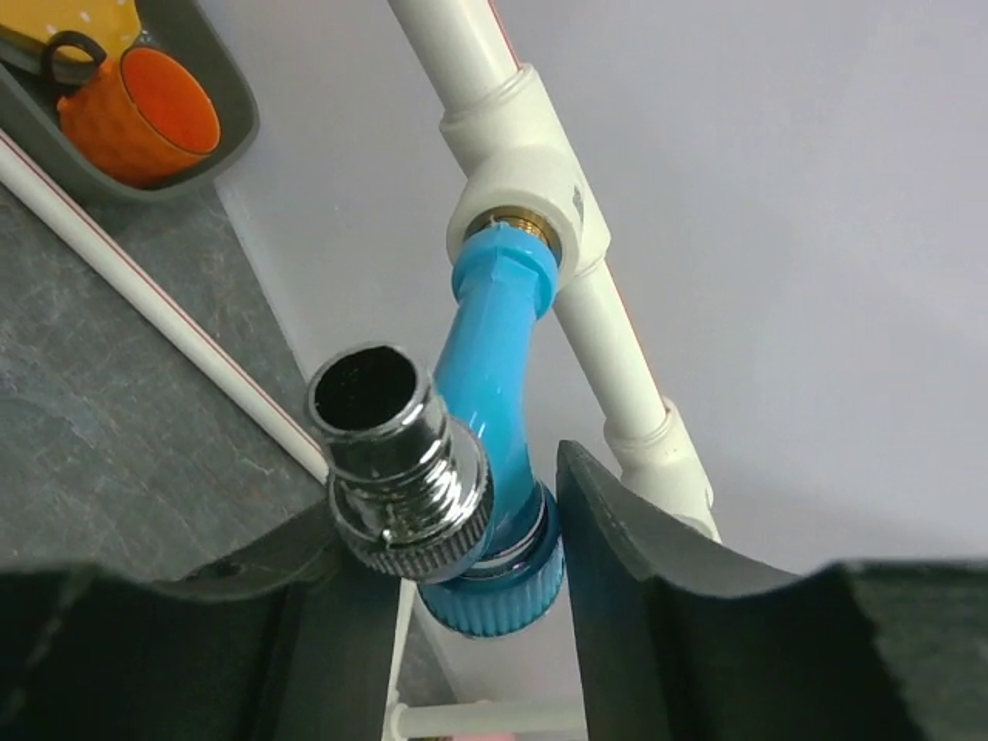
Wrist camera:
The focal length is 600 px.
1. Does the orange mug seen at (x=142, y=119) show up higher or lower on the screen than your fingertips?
Higher.
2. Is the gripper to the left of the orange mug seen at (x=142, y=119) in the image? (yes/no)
No.
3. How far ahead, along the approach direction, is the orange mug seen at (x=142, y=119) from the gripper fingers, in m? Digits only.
0.349
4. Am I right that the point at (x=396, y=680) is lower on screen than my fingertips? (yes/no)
Yes.
